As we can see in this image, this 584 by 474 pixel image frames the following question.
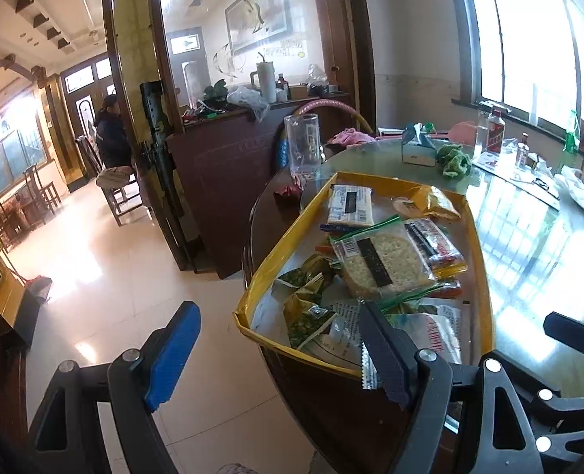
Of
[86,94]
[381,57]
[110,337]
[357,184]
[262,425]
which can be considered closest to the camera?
[357,184]

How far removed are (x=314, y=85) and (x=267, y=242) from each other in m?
1.412

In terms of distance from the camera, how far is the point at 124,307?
121.4 cm

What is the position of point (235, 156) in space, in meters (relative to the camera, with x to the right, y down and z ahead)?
(-0.290, -0.419, 1.238)

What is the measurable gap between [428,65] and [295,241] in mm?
1900

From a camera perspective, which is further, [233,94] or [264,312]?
[233,94]

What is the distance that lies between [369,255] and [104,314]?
1.600m

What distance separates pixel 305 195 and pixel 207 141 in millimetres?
905

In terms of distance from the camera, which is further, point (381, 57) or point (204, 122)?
point (381, 57)

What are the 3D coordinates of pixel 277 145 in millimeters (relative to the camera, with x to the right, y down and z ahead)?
(-80, -519, 1346)

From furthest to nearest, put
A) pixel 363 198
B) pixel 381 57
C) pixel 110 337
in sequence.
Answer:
pixel 381 57, pixel 110 337, pixel 363 198

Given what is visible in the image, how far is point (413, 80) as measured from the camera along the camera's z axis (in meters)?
1.478

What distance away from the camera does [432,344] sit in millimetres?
147

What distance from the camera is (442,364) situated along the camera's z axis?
63mm

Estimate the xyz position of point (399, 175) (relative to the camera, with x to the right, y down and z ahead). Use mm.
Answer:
(230, -130, 487)

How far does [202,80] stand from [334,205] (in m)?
1.253

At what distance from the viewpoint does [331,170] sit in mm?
521

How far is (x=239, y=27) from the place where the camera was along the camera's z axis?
1.030 metres

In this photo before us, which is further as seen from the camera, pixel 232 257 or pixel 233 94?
pixel 232 257

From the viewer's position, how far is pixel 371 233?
0.241 metres

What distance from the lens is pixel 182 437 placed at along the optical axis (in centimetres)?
67.8

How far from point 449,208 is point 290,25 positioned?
163.4 centimetres

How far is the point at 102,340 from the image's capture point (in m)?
1.011
